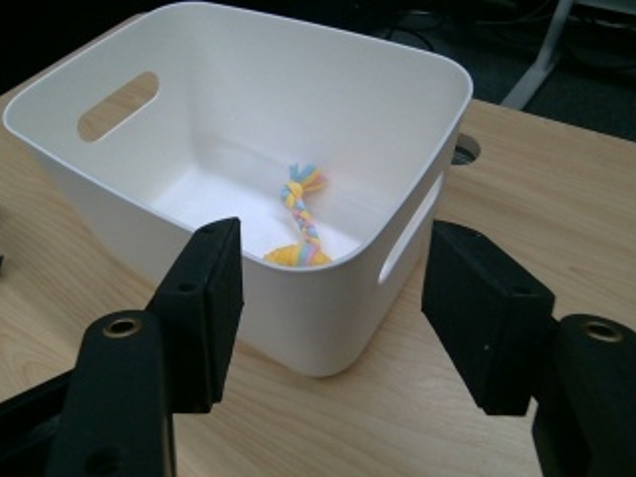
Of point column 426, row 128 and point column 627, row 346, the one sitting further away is point column 426, row 128.
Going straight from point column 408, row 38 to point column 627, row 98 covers 773 millimetres.
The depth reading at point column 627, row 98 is 1407 millimetres.
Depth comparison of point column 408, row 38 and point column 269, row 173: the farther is point column 408, row 38.
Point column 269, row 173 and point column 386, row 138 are 131 millimetres apart.
